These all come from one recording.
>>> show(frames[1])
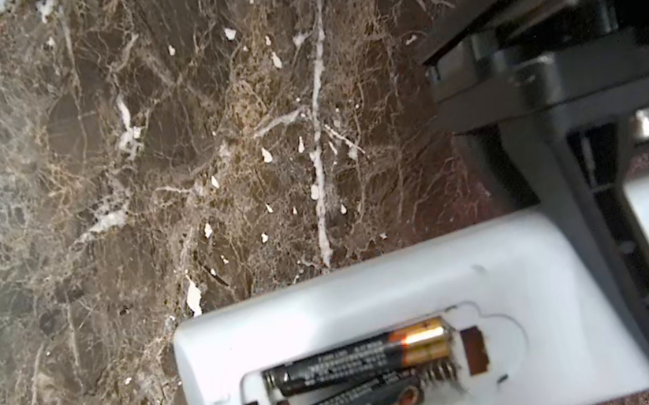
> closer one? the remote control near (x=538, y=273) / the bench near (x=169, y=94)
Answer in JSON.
{"result": "remote control"}
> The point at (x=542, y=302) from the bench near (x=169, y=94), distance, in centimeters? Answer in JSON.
{"result_cm": 23.1}
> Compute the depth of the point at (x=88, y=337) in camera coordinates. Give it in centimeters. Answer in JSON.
{"result_cm": 26.2}
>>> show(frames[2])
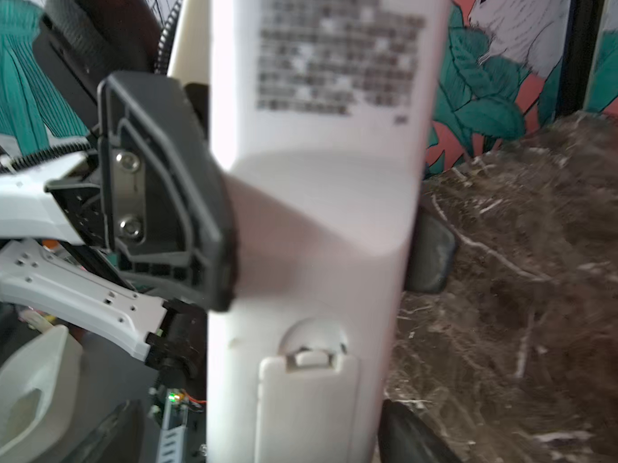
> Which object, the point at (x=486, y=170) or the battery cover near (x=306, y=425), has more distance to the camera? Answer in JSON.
{"result": "point at (x=486, y=170)"}
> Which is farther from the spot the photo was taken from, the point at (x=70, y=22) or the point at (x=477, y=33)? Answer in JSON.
{"result": "point at (x=477, y=33)"}
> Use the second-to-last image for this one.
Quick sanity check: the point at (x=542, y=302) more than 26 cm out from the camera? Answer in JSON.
{"result": false}
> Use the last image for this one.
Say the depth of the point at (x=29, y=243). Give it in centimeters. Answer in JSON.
{"result_cm": 28.9}
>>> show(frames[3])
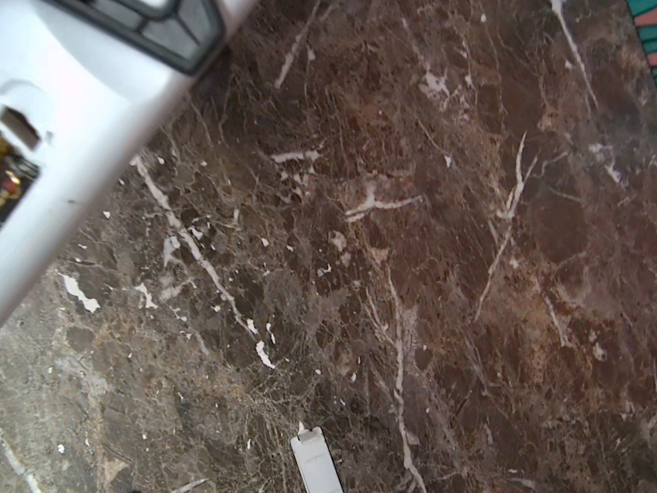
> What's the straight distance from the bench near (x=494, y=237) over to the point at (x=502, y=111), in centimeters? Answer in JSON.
{"result_cm": 11.1}
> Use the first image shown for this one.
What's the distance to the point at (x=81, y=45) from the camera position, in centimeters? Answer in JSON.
{"result_cm": 28.2}
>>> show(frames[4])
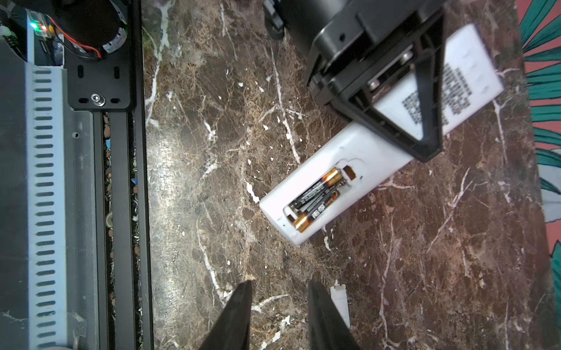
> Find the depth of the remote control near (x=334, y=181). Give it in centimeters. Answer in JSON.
{"result_cm": 14.8}
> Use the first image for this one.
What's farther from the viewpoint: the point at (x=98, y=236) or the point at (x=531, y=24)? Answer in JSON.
{"result": "point at (x=98, y=236)"}
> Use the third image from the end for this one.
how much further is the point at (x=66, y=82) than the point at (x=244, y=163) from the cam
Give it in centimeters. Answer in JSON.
{"result_cm": 10.1}
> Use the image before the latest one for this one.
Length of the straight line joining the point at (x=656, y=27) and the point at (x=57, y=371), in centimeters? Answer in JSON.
{"result_cm": 64.5}
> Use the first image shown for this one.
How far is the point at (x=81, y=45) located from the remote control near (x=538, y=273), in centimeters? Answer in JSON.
{"result_cm": 25.4}
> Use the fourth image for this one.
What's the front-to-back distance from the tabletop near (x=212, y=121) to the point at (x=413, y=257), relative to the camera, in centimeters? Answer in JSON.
{"result_cm": 4.5}
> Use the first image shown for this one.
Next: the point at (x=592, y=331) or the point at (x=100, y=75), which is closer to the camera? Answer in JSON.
{"result": "point at (x=592, y=331)"}
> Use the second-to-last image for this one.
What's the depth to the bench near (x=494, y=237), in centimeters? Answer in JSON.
{"result_cm": 36.6}
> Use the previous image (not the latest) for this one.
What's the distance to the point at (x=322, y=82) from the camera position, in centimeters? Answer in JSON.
{"result_cm": 33.8}
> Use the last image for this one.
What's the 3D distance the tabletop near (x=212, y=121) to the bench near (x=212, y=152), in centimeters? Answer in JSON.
{"result_cm": 4.2}
